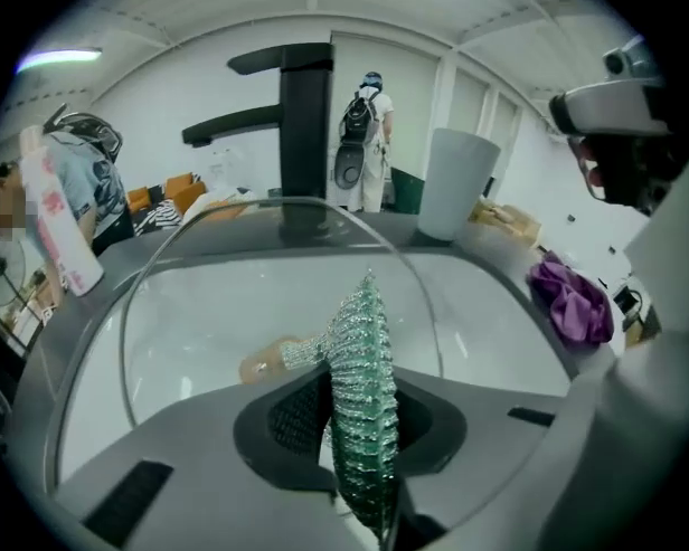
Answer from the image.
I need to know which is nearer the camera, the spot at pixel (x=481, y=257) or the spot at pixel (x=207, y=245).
spot at pixel (x=207, y=245)
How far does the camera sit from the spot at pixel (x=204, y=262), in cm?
15.0
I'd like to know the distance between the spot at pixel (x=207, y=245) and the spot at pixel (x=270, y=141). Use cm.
252.9
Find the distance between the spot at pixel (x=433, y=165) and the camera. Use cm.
15.8
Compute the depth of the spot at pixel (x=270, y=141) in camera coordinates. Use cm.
179.6
